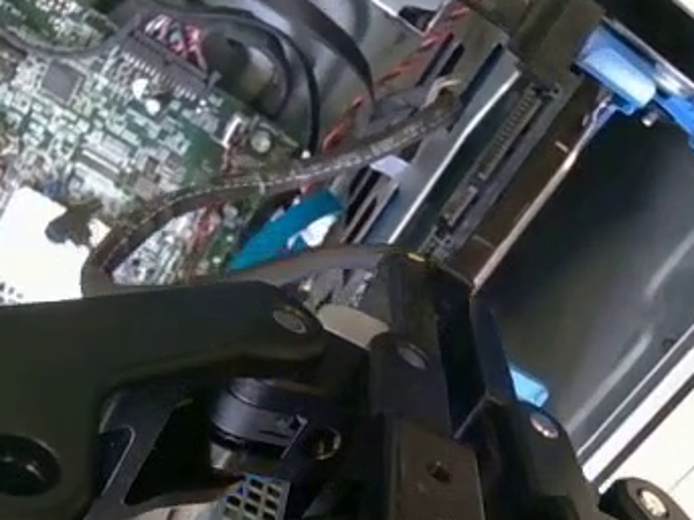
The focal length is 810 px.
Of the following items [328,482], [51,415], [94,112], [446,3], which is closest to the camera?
[51,415]

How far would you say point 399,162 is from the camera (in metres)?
0.23

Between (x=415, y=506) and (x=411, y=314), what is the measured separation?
0.189 feet

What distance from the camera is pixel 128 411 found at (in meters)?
0.09

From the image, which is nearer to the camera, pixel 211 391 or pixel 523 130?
pixel 211 391

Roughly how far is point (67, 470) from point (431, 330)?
0.07 m

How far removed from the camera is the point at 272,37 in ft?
1.01

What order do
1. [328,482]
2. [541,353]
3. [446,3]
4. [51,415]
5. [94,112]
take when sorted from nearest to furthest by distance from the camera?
1. [51,415]
2. [328,482]
3. [446,3]
4. [541,353]
5. [94,112]

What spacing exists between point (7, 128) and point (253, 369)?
25.8 centimetres

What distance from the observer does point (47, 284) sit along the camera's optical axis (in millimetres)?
339

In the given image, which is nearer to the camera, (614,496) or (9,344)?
(9,344)

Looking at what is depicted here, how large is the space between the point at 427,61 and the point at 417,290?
11.0 cm

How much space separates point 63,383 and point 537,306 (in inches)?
7.92

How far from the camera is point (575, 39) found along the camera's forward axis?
127 mm

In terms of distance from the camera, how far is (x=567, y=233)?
26.9 centimetres

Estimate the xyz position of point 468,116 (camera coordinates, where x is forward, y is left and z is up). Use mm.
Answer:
(191, -29, 33)

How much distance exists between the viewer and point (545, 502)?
0.10m

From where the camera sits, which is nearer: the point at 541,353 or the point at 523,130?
the point at 523,130

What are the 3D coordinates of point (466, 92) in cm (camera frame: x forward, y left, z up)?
(21.0, -3.1, 4.3)

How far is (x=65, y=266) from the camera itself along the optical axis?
33.5 cm

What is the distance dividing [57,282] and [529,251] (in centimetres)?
19.1

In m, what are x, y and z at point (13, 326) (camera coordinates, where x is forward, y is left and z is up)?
(0.085, 0.035, -0.007)

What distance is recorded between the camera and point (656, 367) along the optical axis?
185 mm
